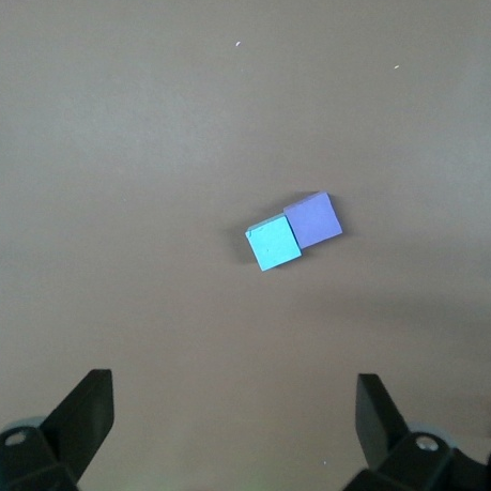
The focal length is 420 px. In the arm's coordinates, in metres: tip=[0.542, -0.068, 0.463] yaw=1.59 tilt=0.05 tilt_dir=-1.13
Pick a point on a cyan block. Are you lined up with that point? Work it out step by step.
Cyan block: at (271, 236)
Where the gripper would land: (267, 252)
Gap right in the image ~ 0.005 m
Gap up in the image ~ 0.020 m
Image right, in the arm's axes = (cos(yaw), sin(yaw)) = (cos(1.59), sin(1.59)) = (-0.019, 1.000)
Image up, in the arm's axes = (-sin(yaw), cos(yaw)) = (-1.000, -0.019)
Move = gap right * image right + gap up * image up = 0.005 * (-0.019, 1.000) + 0.020 * (-1.000, -0.019) = (-0.020, 0.005) m
Target = tip + move = (0.542, -0.068) + (-0.020, 0.005) = (0.522, -0.063) m
Length of the move = sqrt((-0.020)**2 + 0.005**2) = 0.021 m
Lined up (within 0.02 m)? 0.021 >= 0.02, so no
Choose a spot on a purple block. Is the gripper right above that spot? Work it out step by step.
Purple block: at (311, 217)
Where the gripper would land: (267, 252)
Gap right in the image ~ 0.061 m
Gap up in the image ~ 0.046 m
Image right, in the arm's axes = (cos(yaw), sin(yaw)) = (cos(1.59), sin(1.59)) = (-0.019, 1.000)
Image up, in the arm's axes = (-sin(yaw), cos(yaw)) = (-1.000, -0.019)
Move = gap right * image right + gap up * image up = 0.061 * (-0.019, 1.000) + 0.046 * (-1.000, -0.019) = (-0.047, 0.060) m
Target = tip + move = (0.542, -0.068) + (-0.047, 0.060) = (0.495, -0.008) m
Length of the move = sqrt((-0.047)**2 + 0.060**2) = 0.076 m
Lined up (within 0.02 m)? 0.076 >= 0.02, so no
